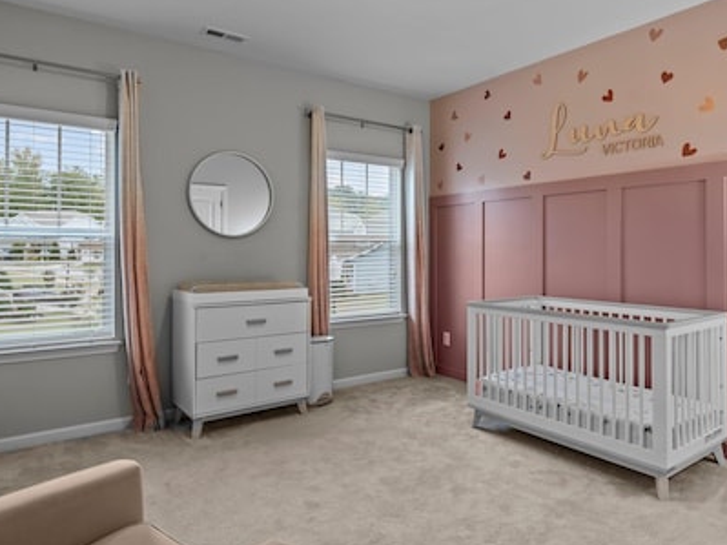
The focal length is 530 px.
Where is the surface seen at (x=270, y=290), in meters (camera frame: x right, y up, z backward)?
(-0.61, -0.11, -3.64)

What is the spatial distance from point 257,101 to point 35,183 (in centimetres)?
151

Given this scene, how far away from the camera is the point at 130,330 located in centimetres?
346

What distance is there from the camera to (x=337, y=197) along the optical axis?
14.5 feet

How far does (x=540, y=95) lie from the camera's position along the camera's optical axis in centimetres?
380

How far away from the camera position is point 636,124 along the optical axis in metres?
3.16

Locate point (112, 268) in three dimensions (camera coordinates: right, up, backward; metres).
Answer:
(-1.57, 0.03, -3.51)

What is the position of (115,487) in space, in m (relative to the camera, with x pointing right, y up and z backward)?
(-0.67, -0.58, -1.56)

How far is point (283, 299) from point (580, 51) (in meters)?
2.66

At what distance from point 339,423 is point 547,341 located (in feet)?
4.79

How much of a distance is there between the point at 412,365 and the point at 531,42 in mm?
2819

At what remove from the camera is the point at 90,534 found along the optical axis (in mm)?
1502

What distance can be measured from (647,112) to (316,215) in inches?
95.8

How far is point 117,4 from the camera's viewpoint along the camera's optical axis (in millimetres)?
3088

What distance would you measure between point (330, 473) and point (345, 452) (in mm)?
263

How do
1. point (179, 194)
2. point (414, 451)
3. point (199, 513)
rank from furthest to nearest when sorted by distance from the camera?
point (179, 194) > point (414, 451) > point (199, 513)

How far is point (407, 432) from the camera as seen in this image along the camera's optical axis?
3.33 m

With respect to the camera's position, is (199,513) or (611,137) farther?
(611,137)

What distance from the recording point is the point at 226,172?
3.86m

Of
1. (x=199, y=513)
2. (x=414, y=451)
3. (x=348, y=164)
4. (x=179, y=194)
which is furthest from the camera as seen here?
(x=348, y=164)

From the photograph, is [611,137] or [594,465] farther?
[611,137]

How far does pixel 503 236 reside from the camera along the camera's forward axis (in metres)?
4.19

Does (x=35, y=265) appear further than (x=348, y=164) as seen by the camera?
No
